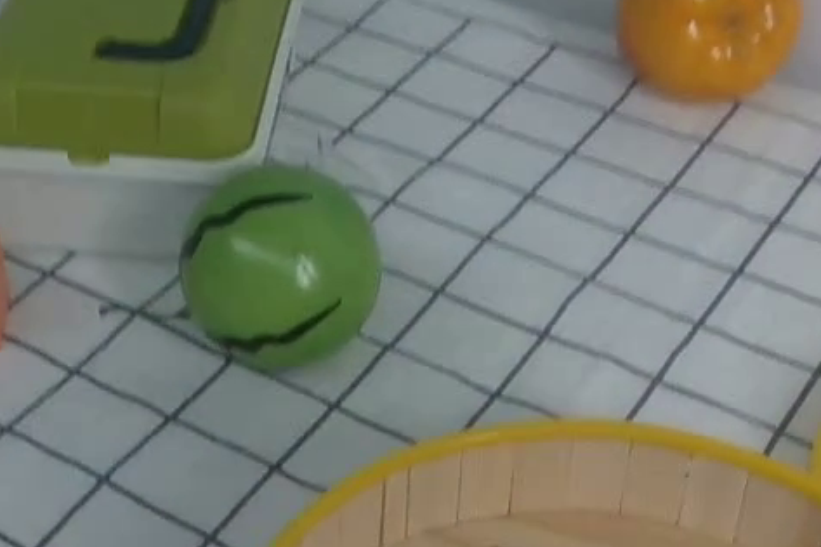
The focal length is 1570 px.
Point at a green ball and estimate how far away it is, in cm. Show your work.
Pixel: (278, 245)
Endpoints: (252, 169), (307, 361)
Span in pixels = √((307 - 252)² + (361 - 169)²) = 200 px
True span ≈ 7.0 cm
Distance from the camera = focal length · true span / span in pixels = 1570 · 7.0 / 200 = 55.0 cm
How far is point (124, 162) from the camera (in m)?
0.572
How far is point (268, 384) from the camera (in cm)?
54.8
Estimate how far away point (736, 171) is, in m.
0.644
